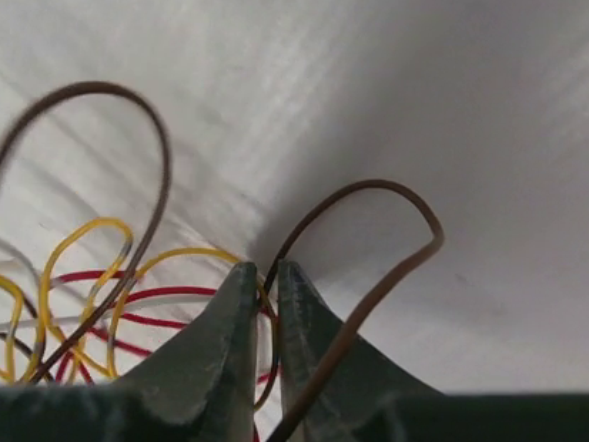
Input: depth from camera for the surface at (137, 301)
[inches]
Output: Roughly 6.9in
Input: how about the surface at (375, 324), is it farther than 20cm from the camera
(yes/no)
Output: No
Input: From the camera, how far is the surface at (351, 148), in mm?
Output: Roughly 129mm
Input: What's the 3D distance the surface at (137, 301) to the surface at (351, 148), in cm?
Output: Roughly 8.3cm
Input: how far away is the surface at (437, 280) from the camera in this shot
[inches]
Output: Roughly 5.6in
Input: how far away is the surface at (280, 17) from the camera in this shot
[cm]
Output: Roughly 11.8cm
